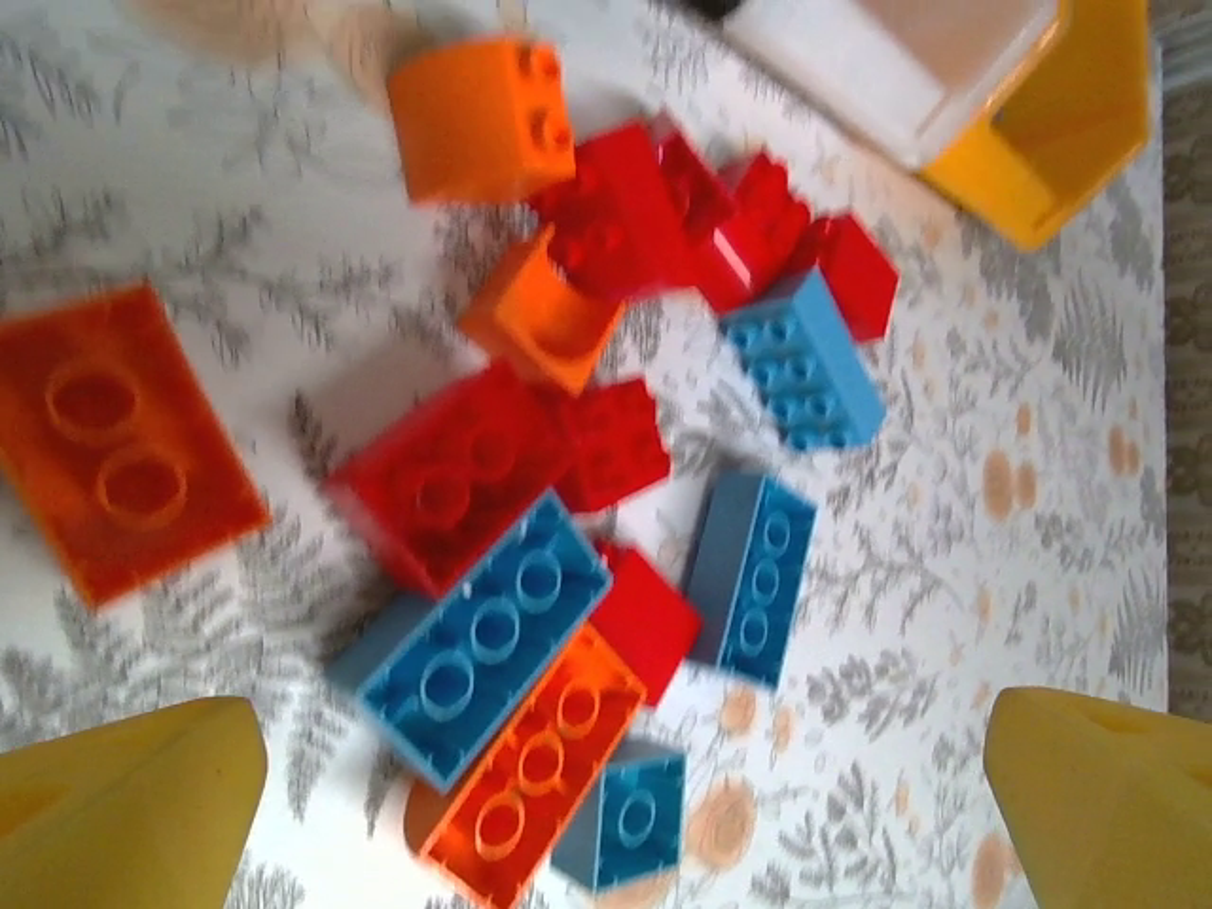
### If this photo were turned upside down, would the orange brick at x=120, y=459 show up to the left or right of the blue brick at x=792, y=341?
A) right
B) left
A

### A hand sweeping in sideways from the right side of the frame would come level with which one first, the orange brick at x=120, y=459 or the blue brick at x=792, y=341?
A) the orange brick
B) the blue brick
B

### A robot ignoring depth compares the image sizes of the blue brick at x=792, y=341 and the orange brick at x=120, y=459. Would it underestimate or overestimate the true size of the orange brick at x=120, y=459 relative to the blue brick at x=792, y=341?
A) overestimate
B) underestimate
A

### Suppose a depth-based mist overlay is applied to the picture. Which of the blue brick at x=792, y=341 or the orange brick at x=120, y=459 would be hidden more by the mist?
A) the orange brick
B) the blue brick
B

